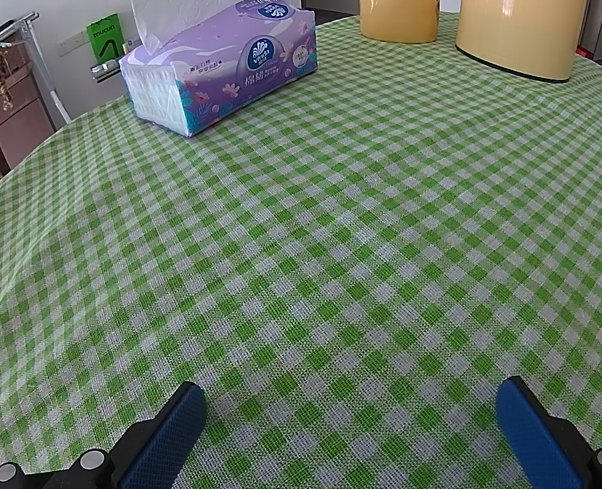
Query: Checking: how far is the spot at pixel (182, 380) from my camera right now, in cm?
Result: 12.1 cm
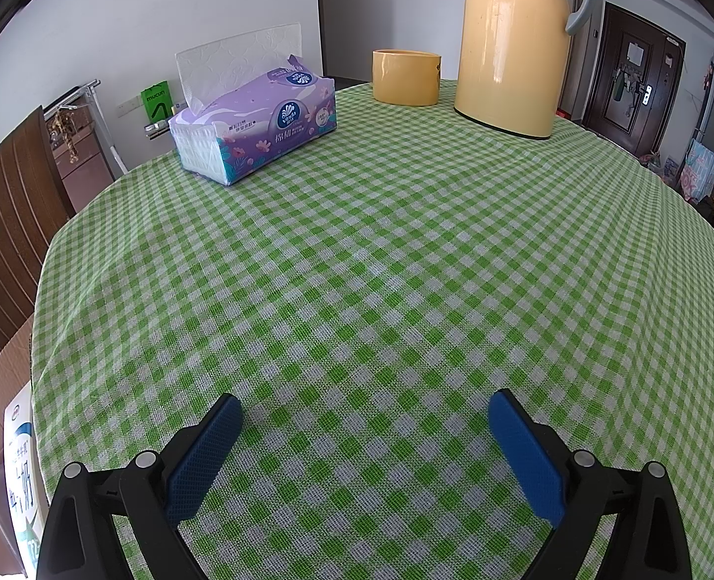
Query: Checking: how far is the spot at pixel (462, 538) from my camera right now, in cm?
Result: 7.6 cm
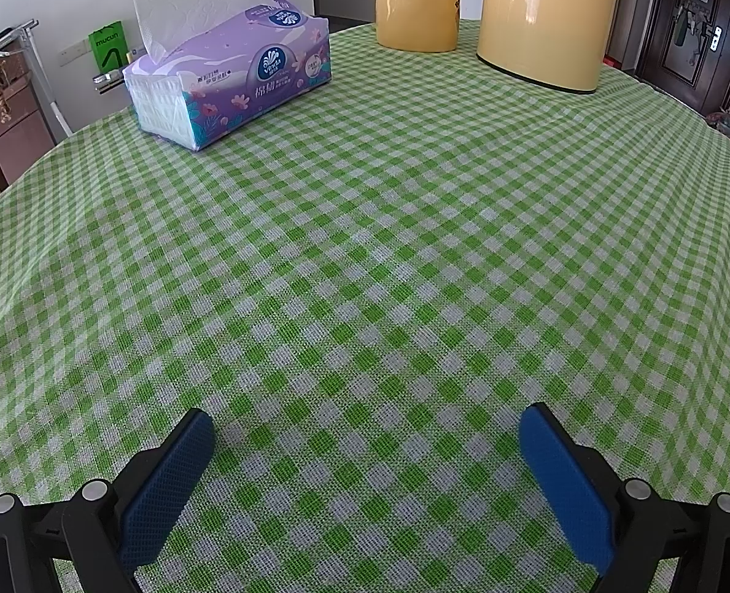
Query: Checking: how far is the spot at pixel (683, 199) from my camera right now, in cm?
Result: 19.5 cm
